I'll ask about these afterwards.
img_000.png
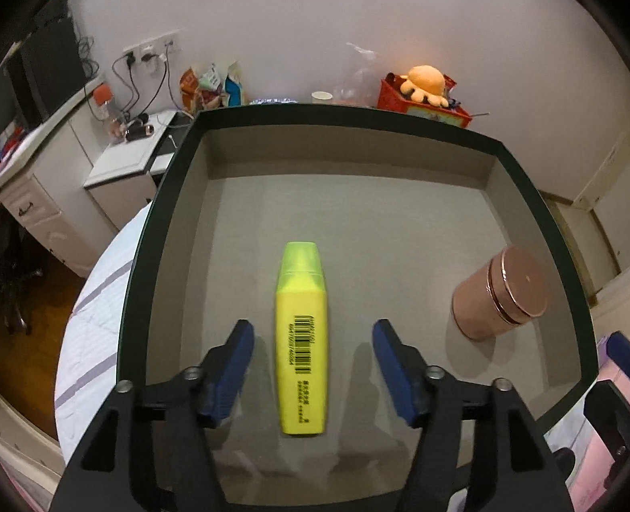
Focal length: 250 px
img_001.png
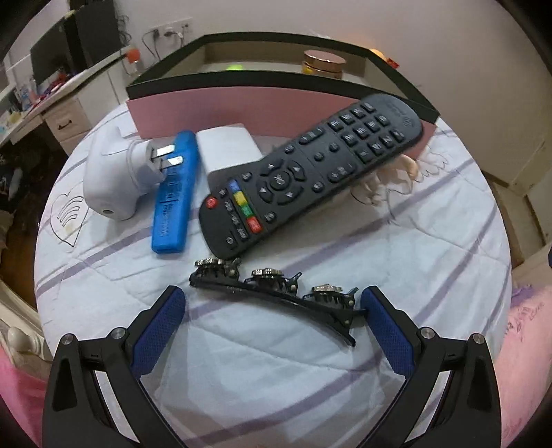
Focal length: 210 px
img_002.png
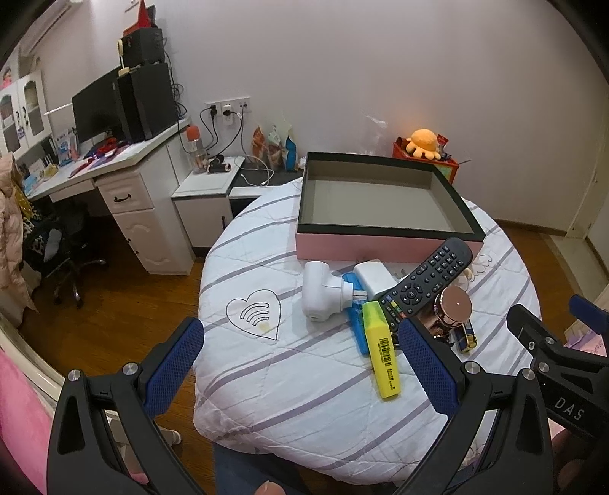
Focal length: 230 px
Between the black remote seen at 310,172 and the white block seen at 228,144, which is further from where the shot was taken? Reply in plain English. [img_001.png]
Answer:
Farther: the white block
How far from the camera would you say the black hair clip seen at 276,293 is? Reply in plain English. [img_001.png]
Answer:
I'd say 9.8 cm.
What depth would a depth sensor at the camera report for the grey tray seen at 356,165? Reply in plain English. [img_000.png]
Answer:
20.2 cm or so.
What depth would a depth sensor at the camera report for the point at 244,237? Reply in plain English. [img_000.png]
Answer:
Roughly 16.0 cm.
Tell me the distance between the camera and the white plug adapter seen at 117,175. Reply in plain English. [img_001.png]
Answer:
9.6 cm.
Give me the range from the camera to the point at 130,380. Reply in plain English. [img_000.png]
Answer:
Looks like 6.9 cm.
